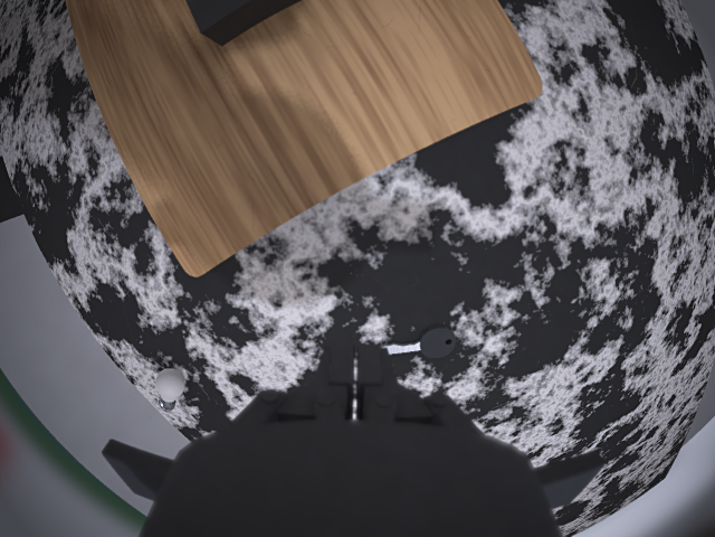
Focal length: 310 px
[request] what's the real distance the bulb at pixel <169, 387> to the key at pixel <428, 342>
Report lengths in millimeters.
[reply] 175 mm.
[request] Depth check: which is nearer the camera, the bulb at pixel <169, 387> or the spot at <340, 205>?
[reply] The spot at <340, 205>.
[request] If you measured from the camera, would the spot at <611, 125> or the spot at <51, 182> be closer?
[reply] The spot at <611, 125>.
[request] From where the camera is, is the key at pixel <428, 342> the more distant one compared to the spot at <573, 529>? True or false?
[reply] False.
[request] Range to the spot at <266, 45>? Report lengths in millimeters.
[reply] 117 mm.
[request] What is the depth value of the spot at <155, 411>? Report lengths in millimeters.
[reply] 1446 mm.
